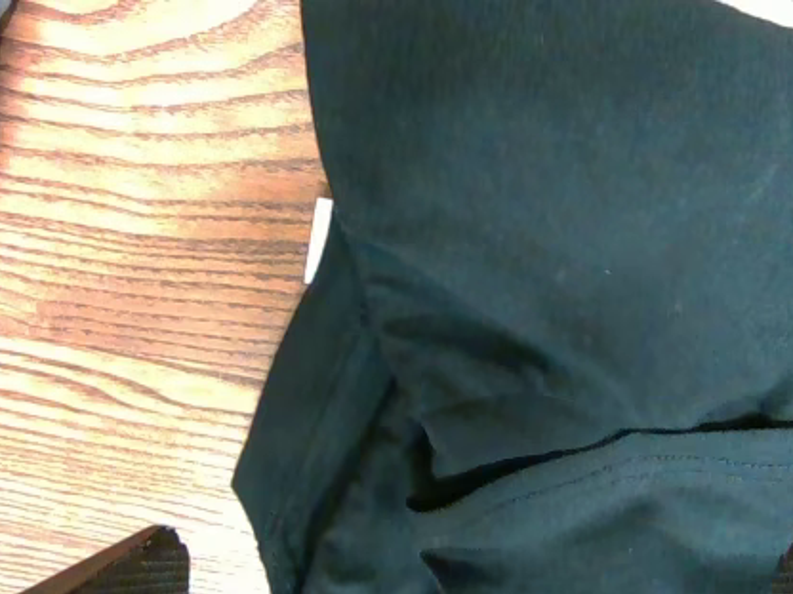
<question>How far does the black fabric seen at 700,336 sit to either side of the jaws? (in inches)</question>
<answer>Looks like 2.5 in to the right.</answer>
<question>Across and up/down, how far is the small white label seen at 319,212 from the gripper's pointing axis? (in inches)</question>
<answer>Go 1.9 in to the left and 1.1 in up.</answer>
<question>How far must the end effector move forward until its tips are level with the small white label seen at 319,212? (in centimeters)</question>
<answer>It's 11.0 cm.</answer>
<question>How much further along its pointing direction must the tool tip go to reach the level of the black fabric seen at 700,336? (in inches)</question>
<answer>Around 3.8 in forward.</answer>
